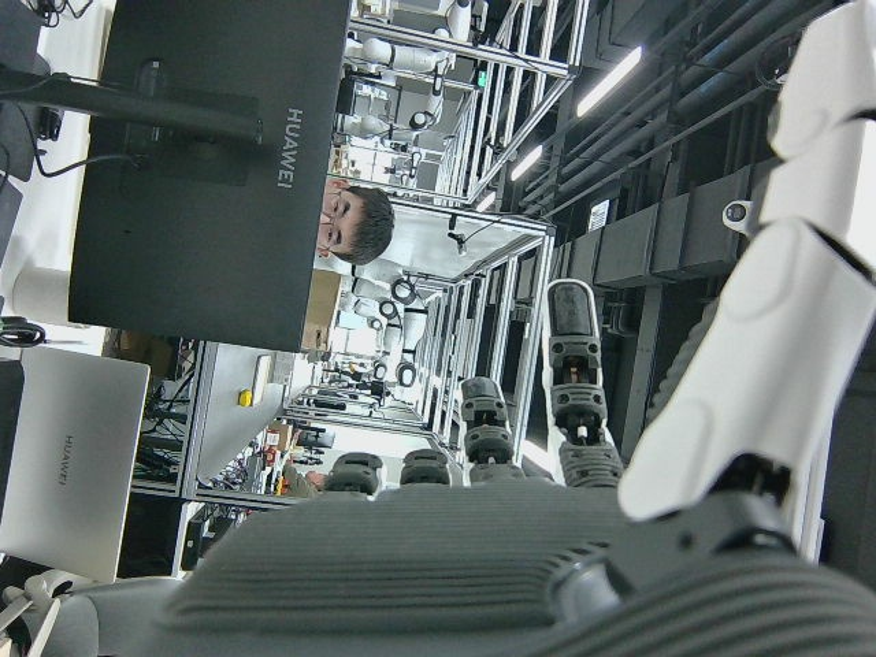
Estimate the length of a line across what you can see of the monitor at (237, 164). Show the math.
Actual size ≈ 30.4 cm
Edge pixels: (91, 144), (323, 177)
Apparent size = √((323 - 91)² + (177 - 144)²) = 234 px
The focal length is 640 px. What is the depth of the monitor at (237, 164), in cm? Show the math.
Distance = focal length · actual size / apparent size = 640 · 30.4 / 234 = 83.1 cm
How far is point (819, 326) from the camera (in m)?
0.116
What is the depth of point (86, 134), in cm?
98.5
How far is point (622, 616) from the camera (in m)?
0.090
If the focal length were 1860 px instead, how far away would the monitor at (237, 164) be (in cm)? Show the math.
Distance = focal length · actual size / apparent size = 1860 · 30.4 / 234 = 241.6 cm
